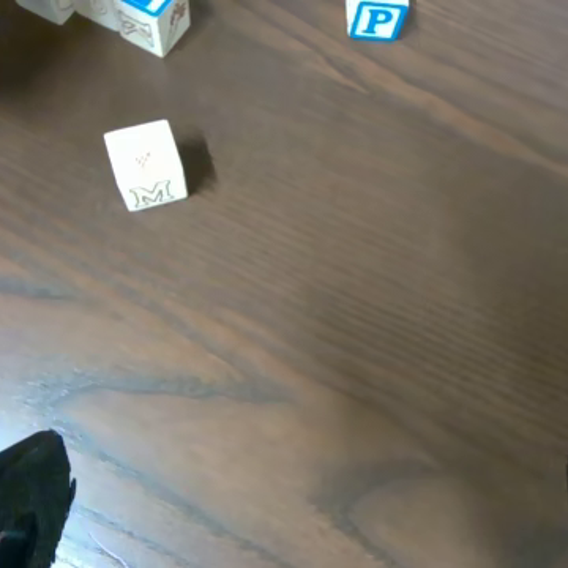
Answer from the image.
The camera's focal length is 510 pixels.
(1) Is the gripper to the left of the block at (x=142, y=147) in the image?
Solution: No.
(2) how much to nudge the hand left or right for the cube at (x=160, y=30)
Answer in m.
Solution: 0.082 m left.
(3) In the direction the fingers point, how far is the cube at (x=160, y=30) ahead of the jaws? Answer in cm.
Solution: 23.0 cm.
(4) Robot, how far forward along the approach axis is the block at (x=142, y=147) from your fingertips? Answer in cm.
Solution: 17.1 cm.
